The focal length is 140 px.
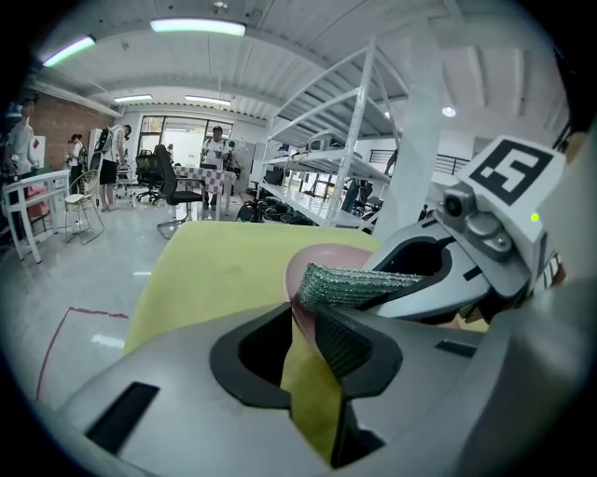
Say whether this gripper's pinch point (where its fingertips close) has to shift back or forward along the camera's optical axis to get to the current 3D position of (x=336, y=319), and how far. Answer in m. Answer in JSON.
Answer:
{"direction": "back", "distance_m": 0.033}

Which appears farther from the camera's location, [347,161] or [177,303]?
[347,161]

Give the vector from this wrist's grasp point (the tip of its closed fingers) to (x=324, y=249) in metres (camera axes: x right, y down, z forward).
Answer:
(0.030, -0.031, 0.134)

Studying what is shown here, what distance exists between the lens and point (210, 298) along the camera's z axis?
13.2 centimetres

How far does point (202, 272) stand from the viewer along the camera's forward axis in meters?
0.162

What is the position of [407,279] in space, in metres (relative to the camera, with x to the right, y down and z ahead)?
(0.082, 0.034, 0.093)

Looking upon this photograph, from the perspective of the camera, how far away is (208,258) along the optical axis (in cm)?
19.0

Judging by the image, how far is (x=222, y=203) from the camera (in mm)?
2941

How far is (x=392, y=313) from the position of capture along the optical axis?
8.2 cm

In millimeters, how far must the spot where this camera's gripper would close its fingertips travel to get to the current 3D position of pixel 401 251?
94

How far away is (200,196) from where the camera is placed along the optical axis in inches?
57.05

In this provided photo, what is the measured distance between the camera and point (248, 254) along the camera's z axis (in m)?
0.232

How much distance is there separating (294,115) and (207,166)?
1574 millimetres

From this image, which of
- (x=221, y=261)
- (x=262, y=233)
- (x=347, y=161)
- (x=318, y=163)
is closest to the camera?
(x=221, y=261)

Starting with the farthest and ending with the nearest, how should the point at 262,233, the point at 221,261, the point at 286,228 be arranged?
the point at 286,228 → the point at 262,233 → the point at 221,261

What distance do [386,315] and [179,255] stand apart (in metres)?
0.259

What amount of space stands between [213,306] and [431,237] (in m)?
0.221

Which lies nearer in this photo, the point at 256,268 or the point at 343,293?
the point at 343,293

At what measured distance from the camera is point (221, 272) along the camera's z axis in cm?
17.4

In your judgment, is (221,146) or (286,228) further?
(221,146)

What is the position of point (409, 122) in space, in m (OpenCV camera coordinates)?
(0.793, -0.846, 0.714)

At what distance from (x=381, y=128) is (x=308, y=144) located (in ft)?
2.184

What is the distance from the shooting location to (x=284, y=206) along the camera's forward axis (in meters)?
2.179

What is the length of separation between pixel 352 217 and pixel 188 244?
1305 mm

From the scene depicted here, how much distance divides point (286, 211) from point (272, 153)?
324.0 cm

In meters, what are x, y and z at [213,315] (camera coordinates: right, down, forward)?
(-0.089, 0.079, 0.117)

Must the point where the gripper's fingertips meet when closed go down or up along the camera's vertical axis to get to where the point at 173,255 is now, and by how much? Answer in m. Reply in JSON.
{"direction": "up", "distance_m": 0.025}
